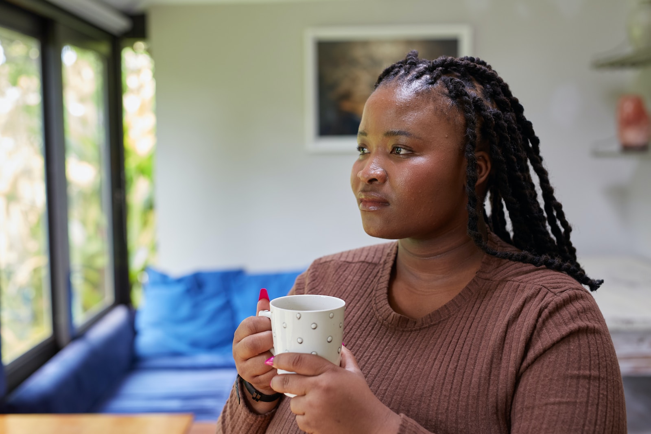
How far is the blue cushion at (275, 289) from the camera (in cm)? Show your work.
Opposite edges: (234, 312), (301, 270)
True size ≈ 43.7 cm
Size in pixels = √((301 − 234)² + (312 − 270)²) = 79 px
Focal length ≈ 540 px
Distance = focal length × true size ÷ size in pixels = 540 × 43.7 ÷ 79 = 298.7 cm
